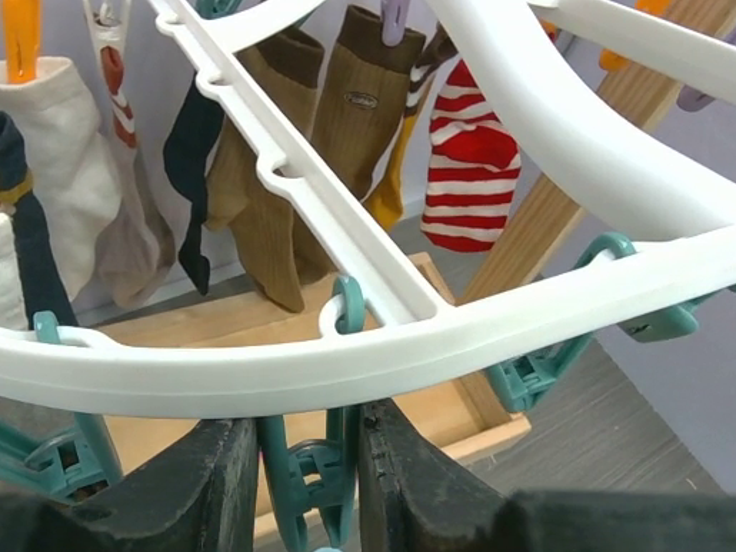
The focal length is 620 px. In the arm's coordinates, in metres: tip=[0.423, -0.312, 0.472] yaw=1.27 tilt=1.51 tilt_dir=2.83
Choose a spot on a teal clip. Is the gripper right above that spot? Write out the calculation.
Teal clip: at (306, 489)
Spot straight below the gripper: (303, 398)
Offset right in the picture ≈ 0.000 m
Offset up in the picture ≈ -0.024 m
Picture right, in the arm's axes = (cos(yaw), sin(yaw)) = (cos(1.27), sin(1.27)) = (0.296, 0.955)
Picture up, in the arm's axes = (-sin(yaw), cos(yaw)) = (-0.955, 0.296)
Move = offset right × picture right + offset up × picture up = 0.000 × (0.296, 0.955) + (-0.024) × (-0.955, 0.296) = (0.023, -0.007) m
Target = tip + move = (0.423, -0.312) + (0.023, -0.007) = (0.446, -0.319) m
Distance to move = √(0.023² + (-0.007)²) = 0.024 m
Lined up (within 0.02 m)? 0.024 ≥ 0.02, so no
